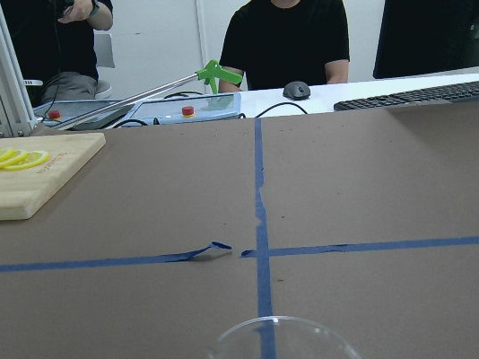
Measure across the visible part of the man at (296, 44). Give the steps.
Actual span ~ 47.8 cm
Opposite edges: (223, 44), (348, 44)
Apparent span = 348 - 223 = 125 px
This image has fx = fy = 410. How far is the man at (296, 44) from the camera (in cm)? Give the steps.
Depth = focal length * actual span / apparent span = 410 * 47.8 / 125 = 156.8 cm
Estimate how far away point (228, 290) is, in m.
0.302
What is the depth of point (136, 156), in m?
0.570
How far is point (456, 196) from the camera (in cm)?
40.2
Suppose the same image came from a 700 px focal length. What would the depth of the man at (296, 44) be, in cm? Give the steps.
Depth = focal length * actual span / apparent span = 700 * 47.8 / 125 = 267.7 cm
